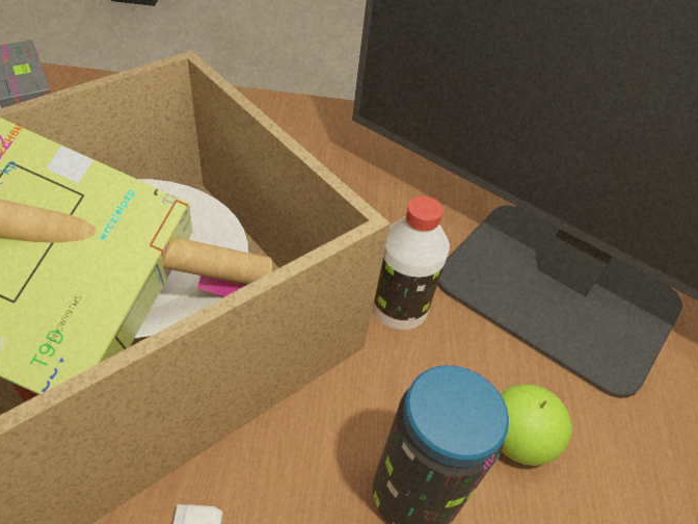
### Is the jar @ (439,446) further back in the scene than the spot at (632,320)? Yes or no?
No.

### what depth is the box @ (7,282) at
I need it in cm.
About 36.5 cm.

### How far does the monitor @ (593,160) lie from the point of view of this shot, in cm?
About 51.7 cm.

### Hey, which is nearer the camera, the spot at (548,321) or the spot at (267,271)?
The spot at (267,271).

